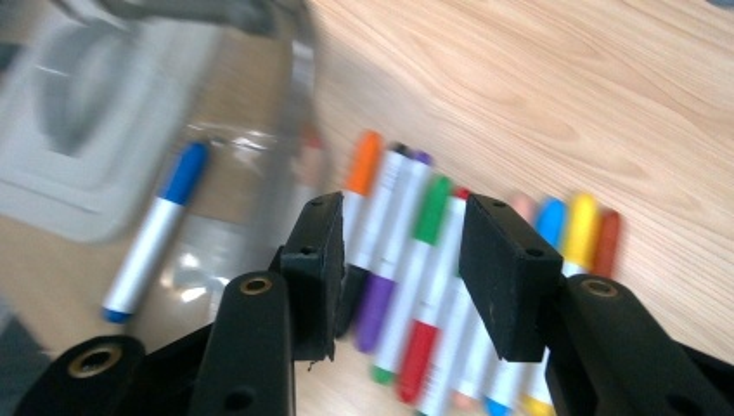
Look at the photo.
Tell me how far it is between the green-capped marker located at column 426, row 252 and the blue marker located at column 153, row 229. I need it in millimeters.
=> 191mm
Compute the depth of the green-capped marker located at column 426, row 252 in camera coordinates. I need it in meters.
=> 0.240m
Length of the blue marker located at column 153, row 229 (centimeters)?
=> 13.8cm
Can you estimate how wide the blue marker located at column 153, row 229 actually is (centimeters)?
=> 1.9cm
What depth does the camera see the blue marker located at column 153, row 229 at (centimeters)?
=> 26.5cm
